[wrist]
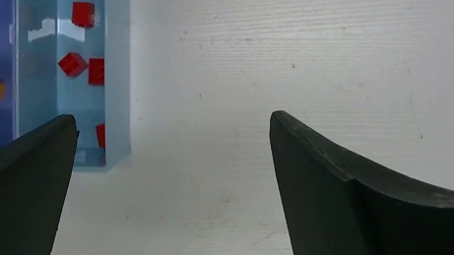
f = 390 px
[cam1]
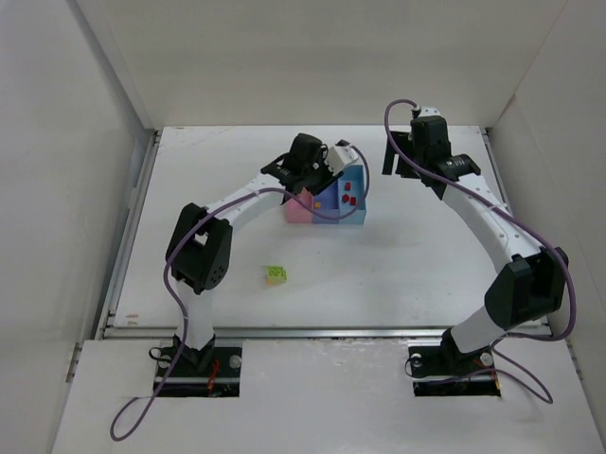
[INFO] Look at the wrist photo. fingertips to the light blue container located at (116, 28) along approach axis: 5.9 inches.
